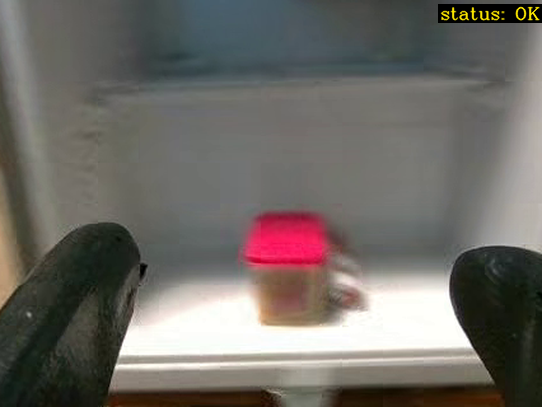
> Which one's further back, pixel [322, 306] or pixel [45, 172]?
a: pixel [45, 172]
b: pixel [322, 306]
b: pixel [322, 306]
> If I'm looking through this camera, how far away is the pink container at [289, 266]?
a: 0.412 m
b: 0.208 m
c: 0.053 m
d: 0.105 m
a: 0.412 m
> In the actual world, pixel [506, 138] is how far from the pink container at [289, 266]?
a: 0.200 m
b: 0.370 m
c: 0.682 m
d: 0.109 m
a: 0.200 m
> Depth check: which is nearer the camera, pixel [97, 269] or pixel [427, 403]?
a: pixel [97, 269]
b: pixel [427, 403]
a: pixel [97, 269]
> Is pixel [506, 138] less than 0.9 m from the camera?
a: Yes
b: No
a: Yes
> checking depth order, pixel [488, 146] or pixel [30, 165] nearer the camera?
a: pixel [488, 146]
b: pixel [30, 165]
b: pixel [30, 165]
